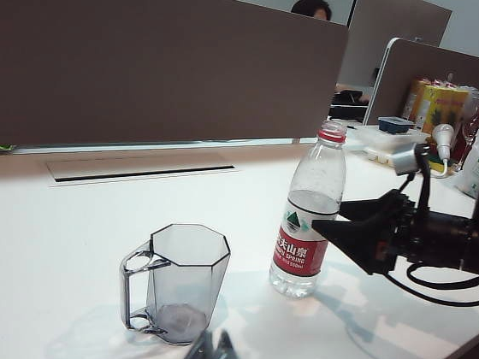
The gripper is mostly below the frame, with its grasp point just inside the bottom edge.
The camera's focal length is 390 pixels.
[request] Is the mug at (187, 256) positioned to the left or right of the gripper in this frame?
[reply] left
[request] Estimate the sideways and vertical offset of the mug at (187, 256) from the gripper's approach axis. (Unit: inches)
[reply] 2.5 in to the left, 7.2 in down
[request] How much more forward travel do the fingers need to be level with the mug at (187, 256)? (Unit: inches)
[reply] 10.4 in
